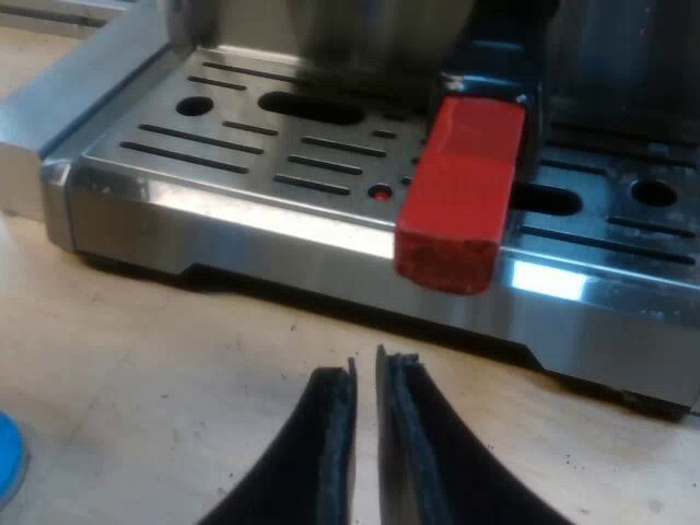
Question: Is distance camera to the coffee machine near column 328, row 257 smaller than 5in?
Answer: Nope

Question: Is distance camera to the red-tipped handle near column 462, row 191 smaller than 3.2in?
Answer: Nope

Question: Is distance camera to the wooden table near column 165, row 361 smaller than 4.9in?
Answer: Nope

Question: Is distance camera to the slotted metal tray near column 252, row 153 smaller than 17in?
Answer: Yep

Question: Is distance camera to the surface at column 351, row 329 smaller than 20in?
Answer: Yep

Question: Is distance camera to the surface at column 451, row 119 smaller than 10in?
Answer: Yep

